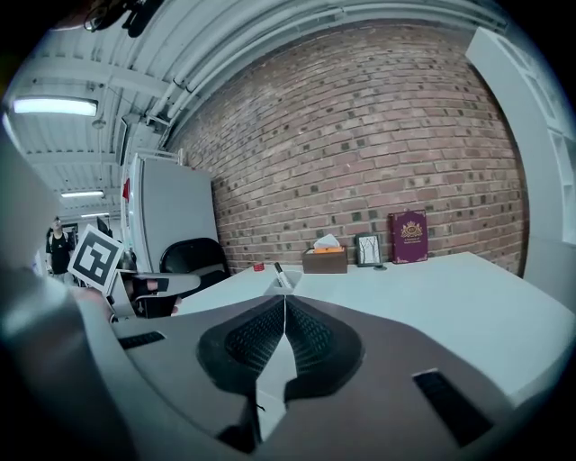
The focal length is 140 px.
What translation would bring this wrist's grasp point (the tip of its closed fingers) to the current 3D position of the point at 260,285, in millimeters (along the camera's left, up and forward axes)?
(115, -205, 465)

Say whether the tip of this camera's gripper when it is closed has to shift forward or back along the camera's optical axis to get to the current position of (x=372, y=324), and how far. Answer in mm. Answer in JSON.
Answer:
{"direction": "back", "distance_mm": 49}

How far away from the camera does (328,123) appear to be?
0.61 m

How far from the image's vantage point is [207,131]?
1.06m

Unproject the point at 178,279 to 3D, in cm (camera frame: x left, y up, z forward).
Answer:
(16.5, -7.8, 16.7)

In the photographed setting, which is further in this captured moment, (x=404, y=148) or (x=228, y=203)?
(x=228, y=203)

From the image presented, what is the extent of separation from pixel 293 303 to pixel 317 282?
471mm

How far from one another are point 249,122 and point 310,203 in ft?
2.48

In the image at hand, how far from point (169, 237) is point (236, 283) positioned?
0.50 meters

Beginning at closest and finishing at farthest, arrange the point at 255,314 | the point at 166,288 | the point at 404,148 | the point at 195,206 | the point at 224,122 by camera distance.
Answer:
the point at 255,314 < the point at 166,288 < the point at 404,148 < the point at 195,206 < the point at 224,122

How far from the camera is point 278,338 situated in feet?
0.31

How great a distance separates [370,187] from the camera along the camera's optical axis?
1.868 ft

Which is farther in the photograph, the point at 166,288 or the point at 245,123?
the point at 245,123

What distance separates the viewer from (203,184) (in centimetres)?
90.5

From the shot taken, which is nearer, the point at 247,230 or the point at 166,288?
the point at 166,288

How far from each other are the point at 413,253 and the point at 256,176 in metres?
0.95

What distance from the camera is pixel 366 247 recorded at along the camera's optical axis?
1.887ft

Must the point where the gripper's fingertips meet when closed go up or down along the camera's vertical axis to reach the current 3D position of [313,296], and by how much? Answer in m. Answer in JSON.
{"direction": "down", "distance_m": 0.178}

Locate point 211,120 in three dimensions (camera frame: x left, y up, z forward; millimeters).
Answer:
(745, 1055, 1026)

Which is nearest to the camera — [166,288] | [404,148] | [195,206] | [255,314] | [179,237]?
[255,314]

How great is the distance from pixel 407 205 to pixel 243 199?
3.129 feet

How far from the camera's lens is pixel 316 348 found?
2.49 inches

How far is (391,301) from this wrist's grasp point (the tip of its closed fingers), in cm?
38.6

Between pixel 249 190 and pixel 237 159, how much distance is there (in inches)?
10.87

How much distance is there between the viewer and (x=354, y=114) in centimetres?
54.4

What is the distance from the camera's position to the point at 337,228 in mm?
662

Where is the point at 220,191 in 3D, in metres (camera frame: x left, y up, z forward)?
(0.541, 0.294, 1.016)
